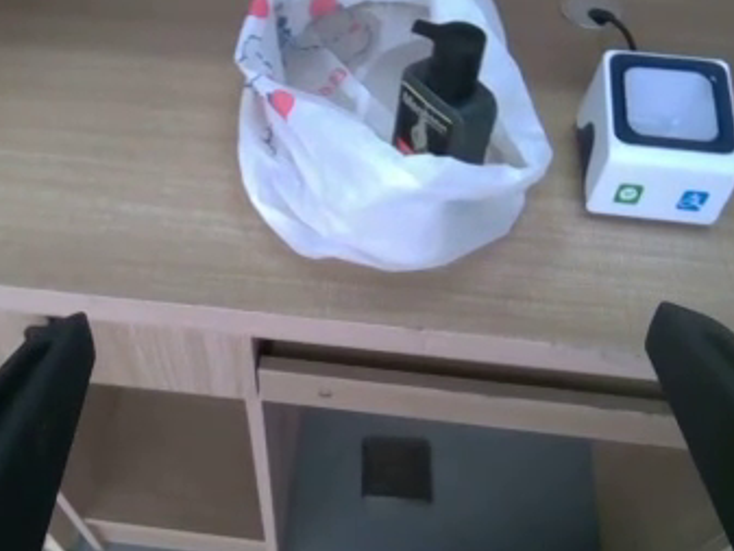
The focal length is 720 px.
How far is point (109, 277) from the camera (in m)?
0.490
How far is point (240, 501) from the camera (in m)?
1.036
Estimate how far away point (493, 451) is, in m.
1.215
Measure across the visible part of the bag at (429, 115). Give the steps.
Real size ≈ 21.4 cm
Edges: (240, 115), (536, 115)
Size in the image = 536 − 240 = 296 px
